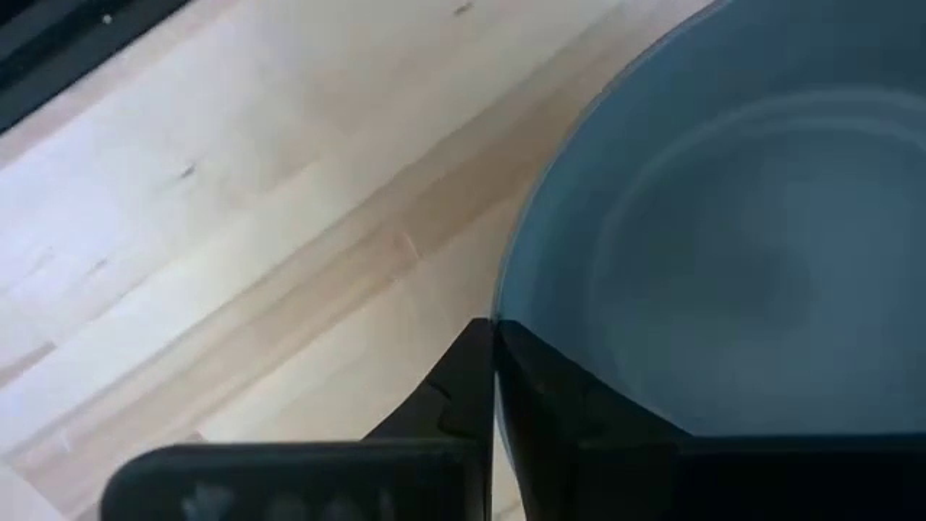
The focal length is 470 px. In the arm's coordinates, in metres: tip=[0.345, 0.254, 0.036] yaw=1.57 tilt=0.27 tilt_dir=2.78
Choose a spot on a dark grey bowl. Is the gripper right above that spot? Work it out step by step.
Dark grey bowl: pixel (715, 267)
Where the gripper would land: (480, 302)
Offset right in the image ≈ 0.059 m
Offset up in the image ≈ 0.014 m
Image right, in the arm's axes = (cos(yaw), sin(yaw)) = (cos(1.57), sin(1.57)) = (0.001, 1.000)
Image up, in the arm's axes = (-sin(yaw), cos(yaw)) = (-1.000, 0.001)
Move = offset right * image right + offset up * image up = 0.059 * (0.001, 1.000) + 0.014 * (-1.000, 0.001) = (-0.014, 0.059) m
Target = tip + move = (0.345, 0.254) + (-0.014, 0.059) = (0.331, 0.313) m
Distance to move = sqrt((-0.014)^2 + 0.059^2) = 0.061 m
Lined up (within 0.02 m)? 0.061 >= 0.02, so no
